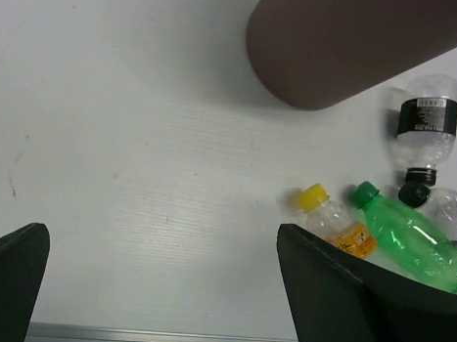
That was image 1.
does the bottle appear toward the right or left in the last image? right
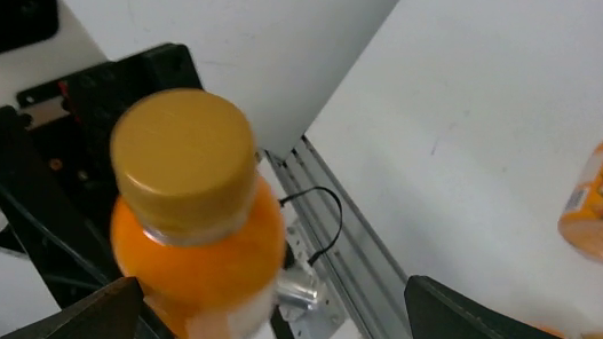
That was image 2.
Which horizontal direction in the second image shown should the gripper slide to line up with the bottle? left
